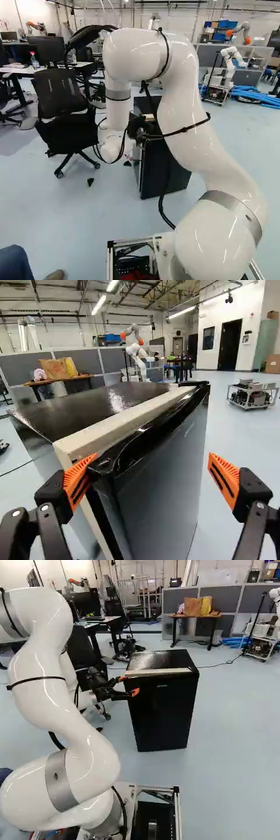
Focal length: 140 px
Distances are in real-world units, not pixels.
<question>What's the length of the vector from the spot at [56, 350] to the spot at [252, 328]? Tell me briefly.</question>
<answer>Around 6.94 m.</answer>
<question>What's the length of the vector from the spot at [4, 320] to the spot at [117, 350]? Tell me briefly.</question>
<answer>Around 5.03 m.</answer>
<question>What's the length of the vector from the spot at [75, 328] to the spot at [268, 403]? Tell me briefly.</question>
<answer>Around 7.27 m.</answer>
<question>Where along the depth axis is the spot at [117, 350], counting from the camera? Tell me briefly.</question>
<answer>3.12 m, roughly.</answer>
